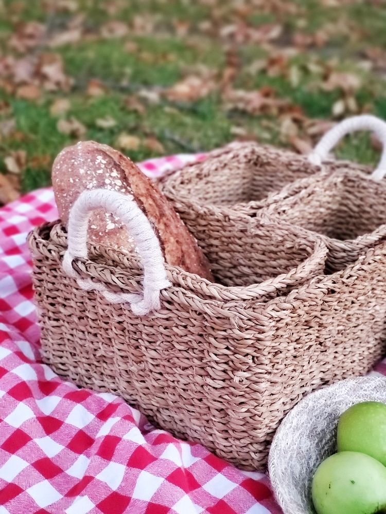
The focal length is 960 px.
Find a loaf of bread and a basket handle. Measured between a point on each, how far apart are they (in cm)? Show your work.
Loaf of bread: pixel (127, 182), depth: about 92.7 cm
Basket handle: pixel (138, 236), depth: about 80.7 cm
Difference across the image: about 5.7 cm
Depth difference = 92.7 - 80.7 = 12.0 cm
Total distance = sqrt(difference across the image^2 + depth difference^2) = sqrt(5.7^2 + 12.0^2) = 13.3 cm
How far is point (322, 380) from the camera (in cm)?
88.6
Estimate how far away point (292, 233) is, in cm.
92.8
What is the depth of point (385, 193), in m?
1.04
